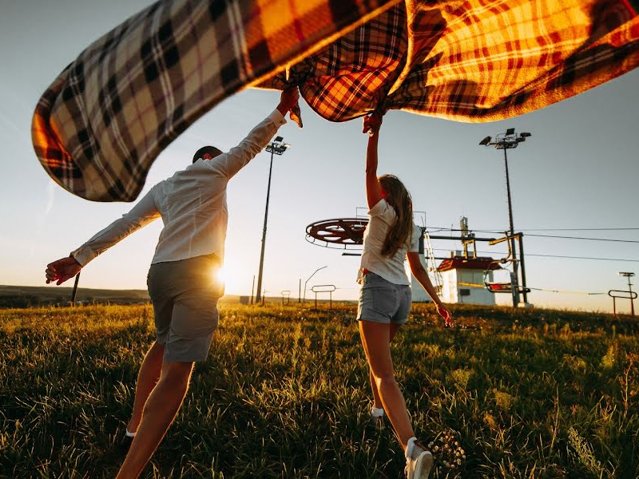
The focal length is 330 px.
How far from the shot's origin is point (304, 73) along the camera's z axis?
4.36ft

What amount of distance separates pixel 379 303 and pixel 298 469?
52.3 inches

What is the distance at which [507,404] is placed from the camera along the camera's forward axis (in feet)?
10.6

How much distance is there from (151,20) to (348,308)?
1438cm

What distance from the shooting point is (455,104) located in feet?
4.48

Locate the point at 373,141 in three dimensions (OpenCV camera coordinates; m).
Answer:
(0.38, -0.68, 2.30)

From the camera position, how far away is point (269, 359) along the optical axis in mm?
4690

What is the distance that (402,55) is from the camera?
123cm

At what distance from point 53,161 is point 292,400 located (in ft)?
9.85

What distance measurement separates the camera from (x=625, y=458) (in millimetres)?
2445

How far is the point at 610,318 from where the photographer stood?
497 inches

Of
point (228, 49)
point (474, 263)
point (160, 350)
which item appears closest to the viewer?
point (228, 49)

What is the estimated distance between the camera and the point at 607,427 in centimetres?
282

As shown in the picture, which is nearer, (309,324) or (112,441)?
(112,441)

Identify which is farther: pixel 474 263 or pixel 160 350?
pixel 474 263

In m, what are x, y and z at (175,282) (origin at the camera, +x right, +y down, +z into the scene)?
(-0.93, 0.28, 2.13)

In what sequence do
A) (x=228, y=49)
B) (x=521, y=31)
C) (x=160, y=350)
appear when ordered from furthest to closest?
(x=160, y=350) → (x=521, y=31) → (x=228, y=49)

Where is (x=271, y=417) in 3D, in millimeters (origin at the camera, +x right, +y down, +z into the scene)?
(-432, 1635, 3008)

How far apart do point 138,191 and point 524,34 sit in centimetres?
131

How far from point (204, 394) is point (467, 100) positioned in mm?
3597

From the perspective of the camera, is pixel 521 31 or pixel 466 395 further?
pixel 466 395

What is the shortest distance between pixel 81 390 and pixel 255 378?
179 cm

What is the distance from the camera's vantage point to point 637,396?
3.68 metres
